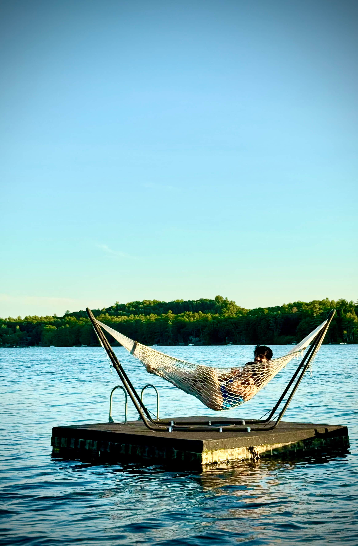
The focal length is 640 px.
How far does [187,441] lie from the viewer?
24.7ft

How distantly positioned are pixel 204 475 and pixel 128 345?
1725mm

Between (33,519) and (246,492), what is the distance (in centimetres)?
218

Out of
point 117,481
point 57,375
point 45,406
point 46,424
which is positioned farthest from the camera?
point 57,375

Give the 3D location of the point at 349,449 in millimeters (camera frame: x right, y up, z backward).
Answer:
(2477, -2567, -9305)

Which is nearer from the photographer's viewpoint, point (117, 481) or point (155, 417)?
point (117, 481)

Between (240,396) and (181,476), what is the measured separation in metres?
1.24

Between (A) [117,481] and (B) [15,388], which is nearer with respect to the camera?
(A) [117,481]

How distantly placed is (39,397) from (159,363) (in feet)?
43.1

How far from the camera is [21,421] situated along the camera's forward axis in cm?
1365

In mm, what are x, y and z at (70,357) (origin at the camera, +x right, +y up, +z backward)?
(-12398, -9702, -73250)

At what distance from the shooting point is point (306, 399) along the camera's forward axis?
1861 centimetres

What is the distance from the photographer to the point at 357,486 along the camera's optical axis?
7125 millimetres

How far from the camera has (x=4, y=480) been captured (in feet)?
25.0

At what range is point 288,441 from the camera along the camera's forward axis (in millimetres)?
8367

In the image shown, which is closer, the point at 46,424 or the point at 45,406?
the point at 46,424

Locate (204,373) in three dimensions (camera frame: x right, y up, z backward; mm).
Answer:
(302, -1209, -7676)

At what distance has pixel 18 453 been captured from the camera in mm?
9508

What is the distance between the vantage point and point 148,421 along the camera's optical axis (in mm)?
9117

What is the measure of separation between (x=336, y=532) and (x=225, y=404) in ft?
8.97

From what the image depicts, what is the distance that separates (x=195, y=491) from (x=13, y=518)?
6.15 ft

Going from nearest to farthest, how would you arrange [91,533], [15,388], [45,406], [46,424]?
[91,533] < [46,424] < [45,406] < [15,388]

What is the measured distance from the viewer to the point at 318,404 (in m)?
17.2
